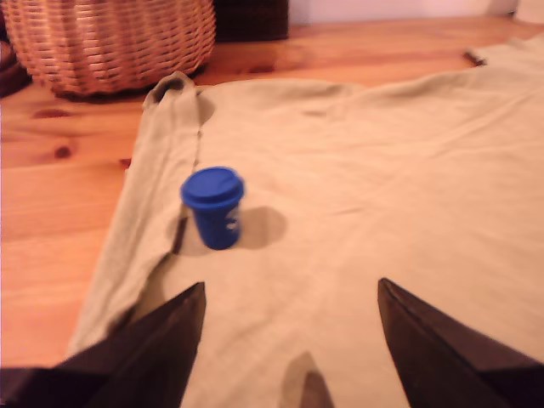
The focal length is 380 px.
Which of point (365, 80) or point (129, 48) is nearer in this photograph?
point (129, 48)

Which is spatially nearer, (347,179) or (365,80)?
(347,179)

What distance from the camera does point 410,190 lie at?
26.7 centimetres

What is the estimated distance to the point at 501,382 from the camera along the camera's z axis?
6.5 centimetres

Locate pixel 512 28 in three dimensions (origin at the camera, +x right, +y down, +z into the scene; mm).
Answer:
(379, -284, 610)

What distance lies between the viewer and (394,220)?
0.795ft

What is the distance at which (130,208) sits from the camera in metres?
0.245

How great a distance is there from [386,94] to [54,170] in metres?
0.308

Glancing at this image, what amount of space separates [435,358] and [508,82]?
0.429 m

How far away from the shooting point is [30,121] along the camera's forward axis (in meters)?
0.373

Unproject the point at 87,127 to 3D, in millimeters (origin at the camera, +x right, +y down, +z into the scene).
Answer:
(-174, -74, 360)

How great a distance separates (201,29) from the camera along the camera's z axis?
0.431m

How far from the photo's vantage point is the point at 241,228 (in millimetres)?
240

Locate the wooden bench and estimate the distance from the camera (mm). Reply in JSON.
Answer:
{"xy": [50, 212], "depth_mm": 262}

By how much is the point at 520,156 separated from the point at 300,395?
259 mm

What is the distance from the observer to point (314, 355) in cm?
17.0

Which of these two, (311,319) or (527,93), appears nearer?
(311,319)

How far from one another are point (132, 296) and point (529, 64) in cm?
51.3
